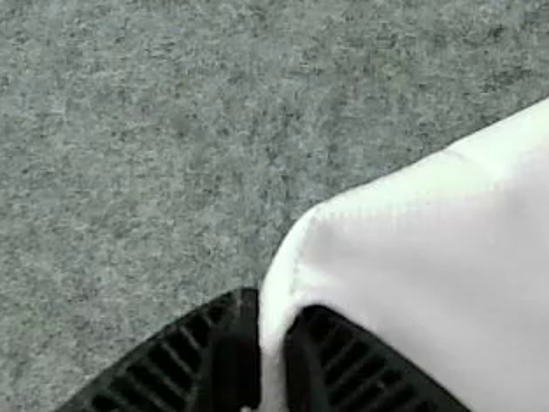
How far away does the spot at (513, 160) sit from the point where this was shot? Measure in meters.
around 0.159m

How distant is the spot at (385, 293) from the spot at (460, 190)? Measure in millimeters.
around 26mm

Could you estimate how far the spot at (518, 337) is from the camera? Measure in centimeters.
around 15.7cm

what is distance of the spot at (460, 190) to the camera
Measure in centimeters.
around 15.9cm

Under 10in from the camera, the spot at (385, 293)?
yes

